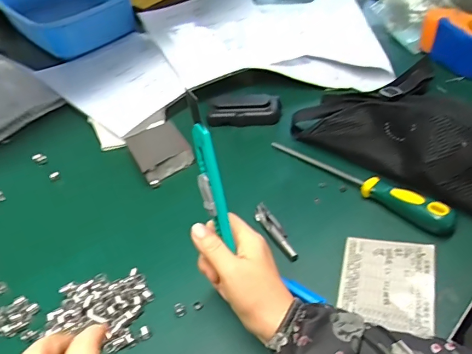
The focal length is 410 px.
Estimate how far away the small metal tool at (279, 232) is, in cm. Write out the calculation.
Opposite edges: (255, 207), (297, 257)
Actual span across the line of sight ≈ 7.1 cm
Apparent span = sqrt((297 - 255)^2 + (257 - 207)^2) = 65 px
Depth = focal length * actual span / apparent span = 410 * 7.1 / 65 = 44.8 cm
